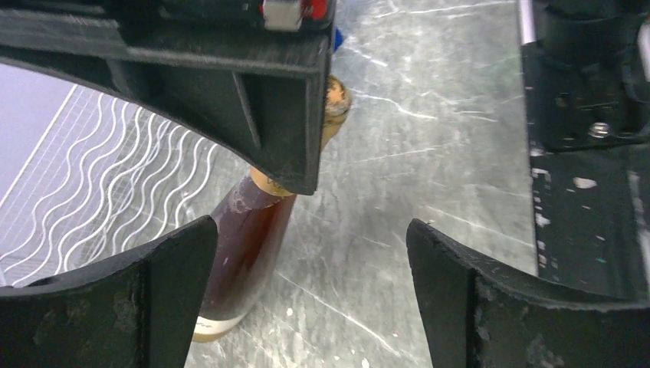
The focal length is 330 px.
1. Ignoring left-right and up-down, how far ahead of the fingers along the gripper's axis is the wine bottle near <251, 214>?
2.3 cm
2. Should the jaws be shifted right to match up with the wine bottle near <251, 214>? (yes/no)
No
